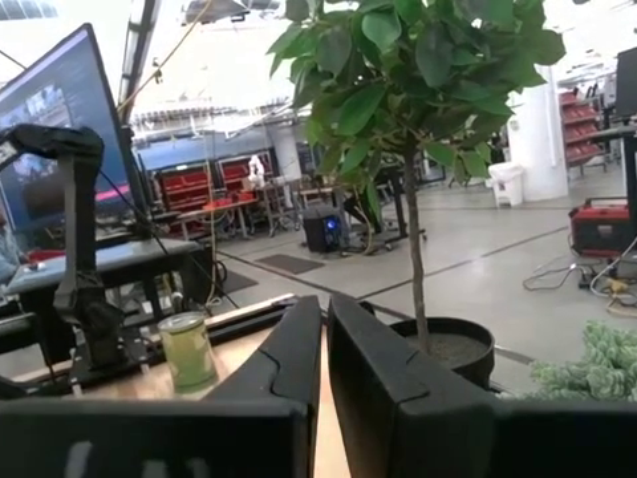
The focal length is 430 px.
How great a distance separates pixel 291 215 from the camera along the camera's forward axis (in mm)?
5750

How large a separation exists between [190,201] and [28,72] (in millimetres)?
4057

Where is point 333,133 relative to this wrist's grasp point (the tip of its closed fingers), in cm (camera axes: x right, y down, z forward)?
(0.8, -9.2, 19.1)

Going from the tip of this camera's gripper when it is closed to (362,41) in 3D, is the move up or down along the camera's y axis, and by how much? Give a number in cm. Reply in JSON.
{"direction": "up", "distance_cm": 14.7}

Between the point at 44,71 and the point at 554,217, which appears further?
the point at 554,217

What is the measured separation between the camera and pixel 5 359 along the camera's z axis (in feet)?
3.147

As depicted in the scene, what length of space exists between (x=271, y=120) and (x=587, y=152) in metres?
3.852

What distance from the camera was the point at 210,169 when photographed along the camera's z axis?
16.554ft

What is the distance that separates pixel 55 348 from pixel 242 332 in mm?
513

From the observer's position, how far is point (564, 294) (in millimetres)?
2951

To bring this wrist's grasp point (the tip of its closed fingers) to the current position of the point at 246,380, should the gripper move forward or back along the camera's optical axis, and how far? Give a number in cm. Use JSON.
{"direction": "back", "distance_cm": 4.6}

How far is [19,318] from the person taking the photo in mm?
981

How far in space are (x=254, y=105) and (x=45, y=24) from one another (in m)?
2.315

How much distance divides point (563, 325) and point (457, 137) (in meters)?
2.593

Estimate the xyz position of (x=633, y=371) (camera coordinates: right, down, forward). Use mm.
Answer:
(170, 72, 246)

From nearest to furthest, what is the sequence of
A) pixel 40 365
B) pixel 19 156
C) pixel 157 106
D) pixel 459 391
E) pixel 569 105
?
pixel 459 391, pixel 19 156, pixel 40 365, pixel 157 106, pixel 569 105

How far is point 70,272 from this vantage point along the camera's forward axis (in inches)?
26.05

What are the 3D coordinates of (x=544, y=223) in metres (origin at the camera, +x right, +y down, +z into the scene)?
(2.342, -0.158, 4.658)

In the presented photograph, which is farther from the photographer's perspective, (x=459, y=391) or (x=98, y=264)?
(x=98, y=264)

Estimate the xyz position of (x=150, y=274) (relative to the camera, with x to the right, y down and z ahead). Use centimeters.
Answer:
(-47.1, 9.9, 116.7)

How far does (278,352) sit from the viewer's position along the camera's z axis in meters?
0.073

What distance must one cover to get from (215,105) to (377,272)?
8.792 feet

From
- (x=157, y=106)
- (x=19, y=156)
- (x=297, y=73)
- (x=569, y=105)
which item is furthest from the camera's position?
(x=569, y=105)

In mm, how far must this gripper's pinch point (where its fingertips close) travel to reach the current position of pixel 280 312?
738

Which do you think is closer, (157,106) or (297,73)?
(297,73)

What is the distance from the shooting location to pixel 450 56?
0.941ft

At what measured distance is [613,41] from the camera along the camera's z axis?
4.206 meters
